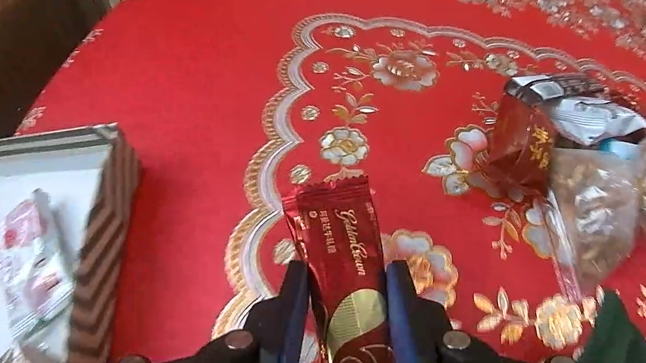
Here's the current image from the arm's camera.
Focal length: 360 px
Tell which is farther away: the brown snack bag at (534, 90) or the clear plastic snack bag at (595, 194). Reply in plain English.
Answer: The farther one is the brown snack bag.
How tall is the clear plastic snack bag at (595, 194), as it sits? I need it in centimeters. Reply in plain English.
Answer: It stands 4.1 cm high.
